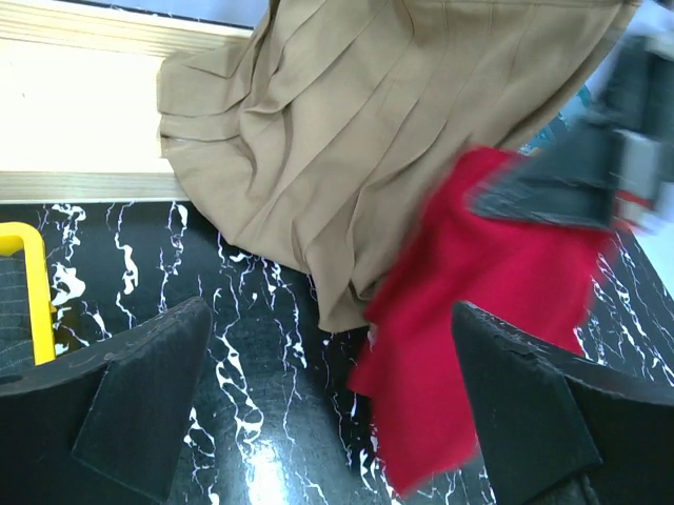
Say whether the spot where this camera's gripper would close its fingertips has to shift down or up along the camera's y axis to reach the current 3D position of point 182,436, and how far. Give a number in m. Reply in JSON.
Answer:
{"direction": "down", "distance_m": 0.035}

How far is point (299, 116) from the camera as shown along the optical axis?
0.432 meters

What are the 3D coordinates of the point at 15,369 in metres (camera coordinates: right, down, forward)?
(-0.224, 0.079, 0.281)

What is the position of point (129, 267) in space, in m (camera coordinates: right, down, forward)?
(-0.207, 0.011, 0.404)

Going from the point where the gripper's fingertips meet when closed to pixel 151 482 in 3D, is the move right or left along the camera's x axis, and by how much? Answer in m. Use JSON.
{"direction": "left", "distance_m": 0.045}

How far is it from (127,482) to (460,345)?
0.339 feet

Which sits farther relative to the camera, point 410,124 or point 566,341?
point 410,124

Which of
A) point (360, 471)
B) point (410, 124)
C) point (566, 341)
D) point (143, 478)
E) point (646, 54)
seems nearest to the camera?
point (143, 478)

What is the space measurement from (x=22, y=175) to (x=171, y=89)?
0.677 feet

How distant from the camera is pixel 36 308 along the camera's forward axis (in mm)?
306

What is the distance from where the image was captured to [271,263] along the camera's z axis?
0.459m

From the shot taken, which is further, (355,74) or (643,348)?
(643,348)

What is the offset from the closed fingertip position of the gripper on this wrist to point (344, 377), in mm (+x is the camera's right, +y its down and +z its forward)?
(9, 107, 281)

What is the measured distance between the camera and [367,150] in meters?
0.451

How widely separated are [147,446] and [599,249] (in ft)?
0.808

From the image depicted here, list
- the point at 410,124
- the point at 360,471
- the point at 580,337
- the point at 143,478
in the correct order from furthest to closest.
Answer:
1. the point at 580,337
2. the point at 410,124
3. the point at 360,471
4. the point at 143,478

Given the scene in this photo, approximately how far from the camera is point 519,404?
0.311ft

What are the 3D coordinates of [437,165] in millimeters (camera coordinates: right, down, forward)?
(96, -88, 399)

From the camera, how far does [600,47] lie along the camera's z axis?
304 millimetres

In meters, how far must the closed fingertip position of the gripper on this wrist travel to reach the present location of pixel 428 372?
0.152

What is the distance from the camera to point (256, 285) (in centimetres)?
44.2

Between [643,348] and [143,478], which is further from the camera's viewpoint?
[643,348]

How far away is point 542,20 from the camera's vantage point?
0.971ft

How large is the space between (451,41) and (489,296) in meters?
0.252

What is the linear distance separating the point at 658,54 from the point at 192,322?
0.785 ft

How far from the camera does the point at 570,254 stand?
0.237m

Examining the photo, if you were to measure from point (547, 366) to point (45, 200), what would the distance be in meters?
0.465
